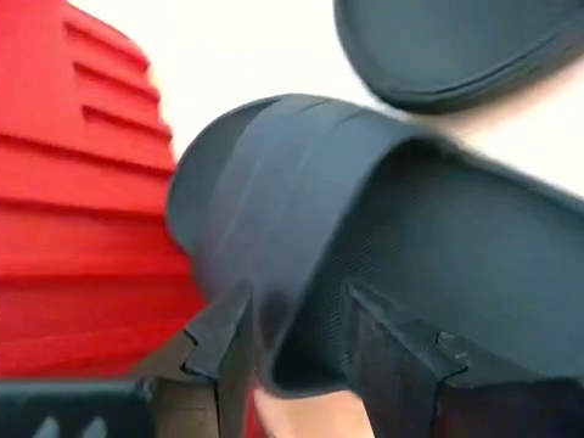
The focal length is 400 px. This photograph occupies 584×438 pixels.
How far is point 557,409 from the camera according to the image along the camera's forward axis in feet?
0.134

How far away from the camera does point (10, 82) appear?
167 mm

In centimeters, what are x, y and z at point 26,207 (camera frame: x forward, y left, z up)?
(14.4, 10.4, 0.5)

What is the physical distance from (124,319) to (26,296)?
0.129ft

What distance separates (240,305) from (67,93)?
6.78 inches

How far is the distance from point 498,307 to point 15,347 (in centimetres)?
16.0

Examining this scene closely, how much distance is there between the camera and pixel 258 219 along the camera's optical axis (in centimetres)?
13.8

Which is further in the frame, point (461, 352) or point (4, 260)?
point (4, 260)

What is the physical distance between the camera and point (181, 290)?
0.192m

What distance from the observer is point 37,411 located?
33mm

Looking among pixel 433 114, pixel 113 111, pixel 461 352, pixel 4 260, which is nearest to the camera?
pixel 461 352

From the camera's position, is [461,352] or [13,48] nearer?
[461,352]

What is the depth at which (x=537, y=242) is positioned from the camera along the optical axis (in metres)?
0.135

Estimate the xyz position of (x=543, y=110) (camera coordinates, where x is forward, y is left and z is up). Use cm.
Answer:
(13.9, -8.3, 3.6)

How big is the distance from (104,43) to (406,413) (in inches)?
10.53

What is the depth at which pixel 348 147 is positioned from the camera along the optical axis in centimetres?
12.7

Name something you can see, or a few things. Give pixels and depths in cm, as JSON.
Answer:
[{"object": "arched strap", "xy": [293, 195], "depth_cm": 13.1}]

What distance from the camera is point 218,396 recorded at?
0.062m
